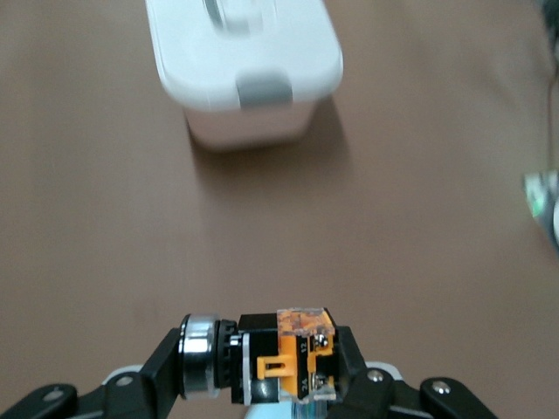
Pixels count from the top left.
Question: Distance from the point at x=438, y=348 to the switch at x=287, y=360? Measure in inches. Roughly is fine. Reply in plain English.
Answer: The real-world distance between the switch at x=287, y=360 and the point at x=438, y=348 is approximately 17in.

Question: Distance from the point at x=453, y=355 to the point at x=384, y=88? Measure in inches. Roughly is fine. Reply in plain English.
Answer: The real-world distance between the point at x=384, y=88 and the point at x=453, y=355 is approximately 18in.

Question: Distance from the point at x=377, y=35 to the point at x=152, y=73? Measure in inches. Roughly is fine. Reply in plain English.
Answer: The real-world distance between the point at x=152, y=73 and the point at x=377, y=35 is approximately 18in.

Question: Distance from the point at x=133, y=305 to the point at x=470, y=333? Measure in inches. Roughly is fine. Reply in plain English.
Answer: The real-world distance between the point at x=470, y=333 and the point at x=133, y=305 is approximately 19in.

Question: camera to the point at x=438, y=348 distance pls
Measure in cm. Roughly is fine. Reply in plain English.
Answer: The distance from the camera to the point at x=438, y=348 is 47cm.

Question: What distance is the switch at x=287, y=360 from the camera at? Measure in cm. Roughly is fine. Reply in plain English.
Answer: Seen from the camera, the switch at x=287, y=360 lies at a depth of 14cm.

